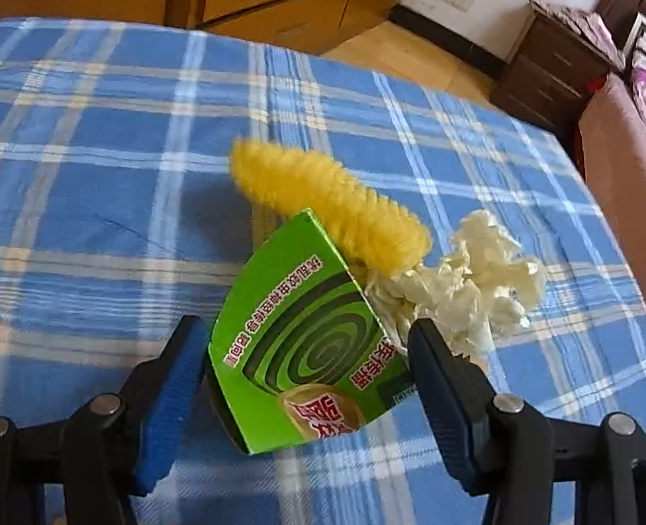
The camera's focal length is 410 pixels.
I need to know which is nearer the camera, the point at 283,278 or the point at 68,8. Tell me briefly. The point at 283,278, it seems.
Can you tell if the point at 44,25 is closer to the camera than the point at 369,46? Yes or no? Yes.
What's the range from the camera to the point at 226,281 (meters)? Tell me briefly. About 0.169 m from the camera.
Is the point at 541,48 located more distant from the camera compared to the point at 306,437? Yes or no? Yes.
